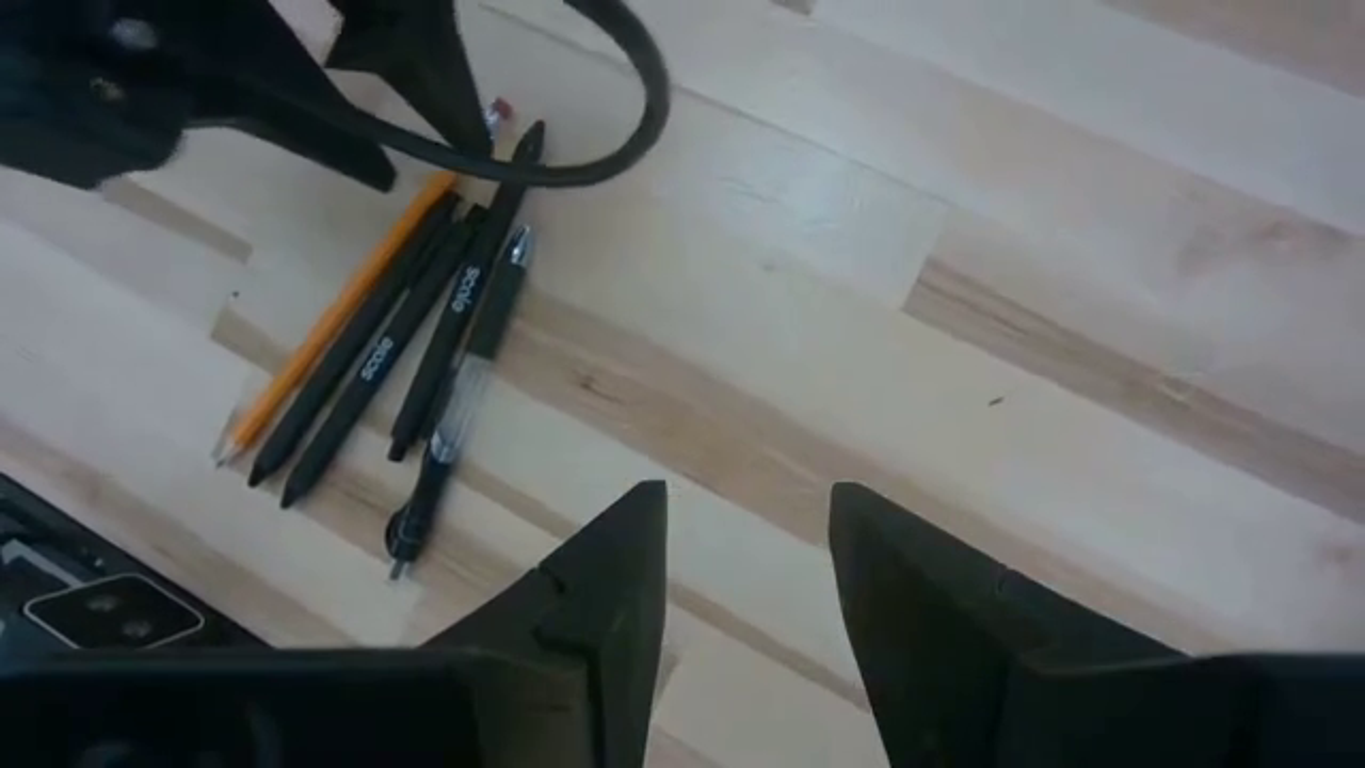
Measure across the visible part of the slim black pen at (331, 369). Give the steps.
Real span: about 14.6 cm
Edge pixels: (250, 485), (455, 196)
Span in pixels = sqrt((455 - 250)^2 + (485 - 196)^2) = 354 px
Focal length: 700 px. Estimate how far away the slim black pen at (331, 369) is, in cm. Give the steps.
Depth = focal length * real span / span in pixels = 700 * 14.6 / 354 = 28.9 cm
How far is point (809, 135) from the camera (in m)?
0.260
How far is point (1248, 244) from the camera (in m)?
0.236
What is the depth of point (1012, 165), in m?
0.249
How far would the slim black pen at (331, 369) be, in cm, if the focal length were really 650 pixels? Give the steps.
Depth = focal length * real span / span in pixels = 650 * 14.6 / 354 = 26.8 cm
